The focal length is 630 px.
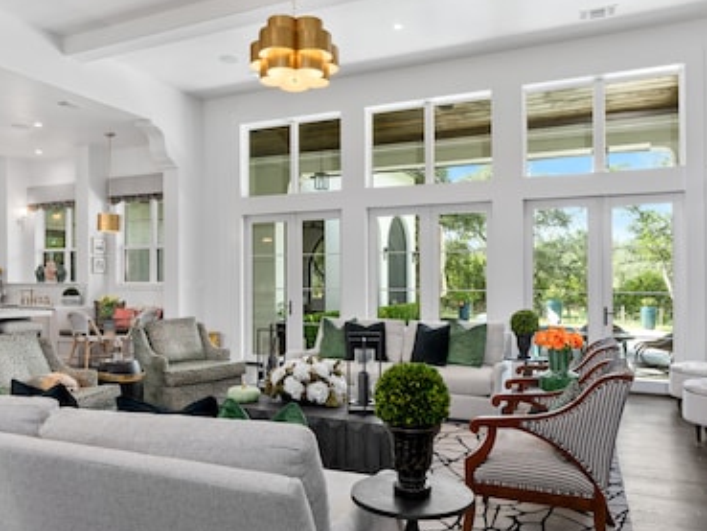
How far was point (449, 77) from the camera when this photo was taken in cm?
732

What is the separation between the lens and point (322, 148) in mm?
8270

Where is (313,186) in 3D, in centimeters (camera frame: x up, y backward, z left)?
(101, -822, 53)

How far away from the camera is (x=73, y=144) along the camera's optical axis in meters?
9.56

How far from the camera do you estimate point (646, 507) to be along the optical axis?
11.3 ft

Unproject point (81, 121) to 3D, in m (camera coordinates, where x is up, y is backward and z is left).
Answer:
(1.81, -7.92, 3.44)

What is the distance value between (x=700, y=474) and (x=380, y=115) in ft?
17.5

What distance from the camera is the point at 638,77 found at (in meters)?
6.70

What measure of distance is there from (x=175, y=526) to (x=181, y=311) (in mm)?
6624

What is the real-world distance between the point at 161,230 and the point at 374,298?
4.06 meters

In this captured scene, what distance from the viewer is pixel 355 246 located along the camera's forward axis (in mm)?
7774

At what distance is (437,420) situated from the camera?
194 centimetres

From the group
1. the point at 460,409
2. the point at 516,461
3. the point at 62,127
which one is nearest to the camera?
the point at 516,461

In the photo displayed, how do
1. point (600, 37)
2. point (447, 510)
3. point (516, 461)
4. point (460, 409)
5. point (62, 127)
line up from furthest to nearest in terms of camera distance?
point (62, 127) → point (600, 37) → point (460, 409) → point (516, 461) → point (447, 510)

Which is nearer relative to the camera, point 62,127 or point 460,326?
point 460,326

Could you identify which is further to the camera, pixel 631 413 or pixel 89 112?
pixel 89 112

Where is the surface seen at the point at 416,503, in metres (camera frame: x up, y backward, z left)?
(-0.71, -1.86, -0.19)

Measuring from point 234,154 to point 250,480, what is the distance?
7.35 metres

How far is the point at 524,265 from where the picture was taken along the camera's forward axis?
6.98 meters

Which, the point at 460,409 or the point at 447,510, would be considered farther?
the point at 460,409

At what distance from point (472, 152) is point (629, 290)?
229cm

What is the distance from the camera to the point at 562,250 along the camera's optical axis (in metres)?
6.93

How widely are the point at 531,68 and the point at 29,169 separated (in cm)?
846
